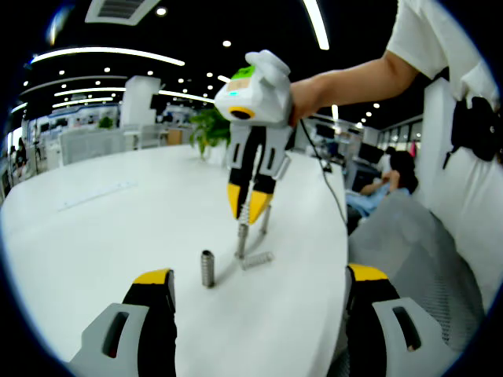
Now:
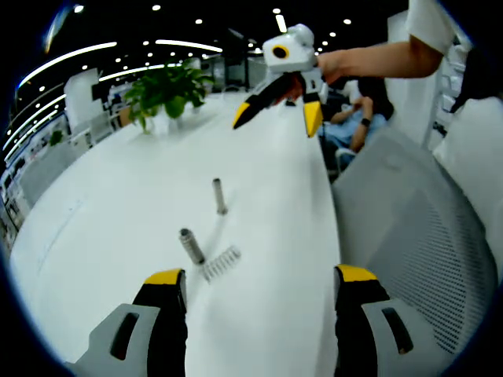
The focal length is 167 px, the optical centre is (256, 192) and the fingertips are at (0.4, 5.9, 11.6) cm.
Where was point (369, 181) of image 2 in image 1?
[377, 232]
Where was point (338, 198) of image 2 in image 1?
[351, 247]
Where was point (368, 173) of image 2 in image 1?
[377, 226]
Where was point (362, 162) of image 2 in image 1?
[374, 219]
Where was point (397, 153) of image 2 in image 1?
[402, 212]
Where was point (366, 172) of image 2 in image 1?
[376, 226]
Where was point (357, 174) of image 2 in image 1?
[369, 227]
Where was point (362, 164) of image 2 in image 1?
[374, 220]
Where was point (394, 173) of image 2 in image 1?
[399, 227]
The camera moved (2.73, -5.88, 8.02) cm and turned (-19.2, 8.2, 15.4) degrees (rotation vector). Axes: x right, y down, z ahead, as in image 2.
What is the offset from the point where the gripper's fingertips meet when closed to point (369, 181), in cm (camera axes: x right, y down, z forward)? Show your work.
In image 1: (377, 232)
Lens distortion: too large to triangulate
Estimated depth ≈ 21.6 cm
Right of the camera ≈ 17.5 cm
Down from the camera ≈ -1.6 cm
From the fingertips = (right, down, depth) - fingertips = (17.5, -1.6, 21.6) - (0.4, 5.9, 11.6) = (17.1, -7.5, 10.0) cm
Between the fingers? no
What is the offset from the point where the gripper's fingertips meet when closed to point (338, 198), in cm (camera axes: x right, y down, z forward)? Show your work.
In image 1: (351, 247)
Lens distortion: too large to triangulate
Estimated depth ≈ 28.1 cm
Right of the camera ≈ 15.0 cm
Down from the camera ≈ 1.1 cm
From the fingertips = (right, down, depth) - fingertips = (15.0, 1.1, 28.1) - (0.4, 5.9, 11.6) = (14.6, -4.8, 16.5) cm
Between the fingers? no
